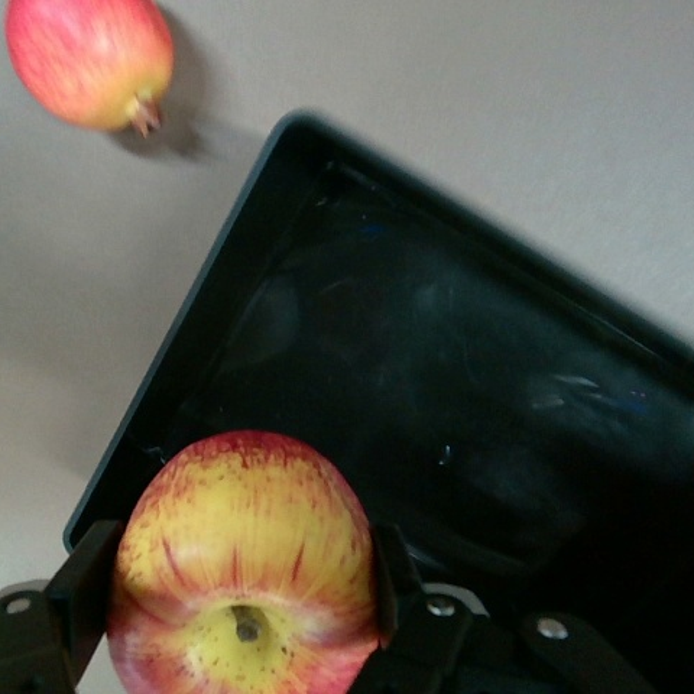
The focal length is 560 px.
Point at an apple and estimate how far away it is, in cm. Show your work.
Pixel: (242, 566)
Edges: (114, 562), (375, 562)
Apparent size = 375 − 114 = 261 px
True size ≈ 6.3 cm
Distance from the camera = focal length × true size ÷ apparent size = 560 × 6.3 ÷ 261 = 13.5 cm
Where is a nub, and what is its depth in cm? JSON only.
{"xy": [146, 114], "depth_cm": 27.7}
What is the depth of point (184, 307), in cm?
23.8
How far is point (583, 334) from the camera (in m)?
0.319
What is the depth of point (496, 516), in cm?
35.6
